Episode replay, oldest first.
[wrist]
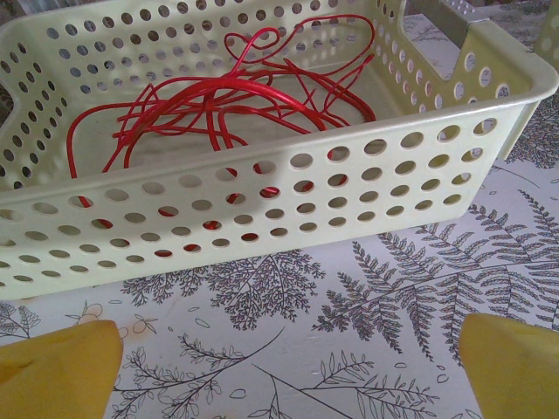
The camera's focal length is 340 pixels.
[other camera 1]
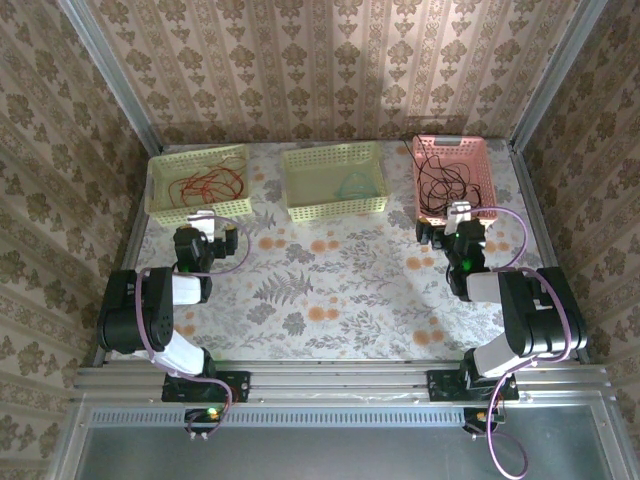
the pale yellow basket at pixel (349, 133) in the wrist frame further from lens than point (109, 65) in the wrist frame no
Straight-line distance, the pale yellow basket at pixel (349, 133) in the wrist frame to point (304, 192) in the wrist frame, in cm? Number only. 3.5
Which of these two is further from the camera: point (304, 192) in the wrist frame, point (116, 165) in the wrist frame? point (116, 165) in the wrist frame
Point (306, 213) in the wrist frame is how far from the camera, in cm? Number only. 16.2
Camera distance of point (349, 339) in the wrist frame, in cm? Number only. 15.6
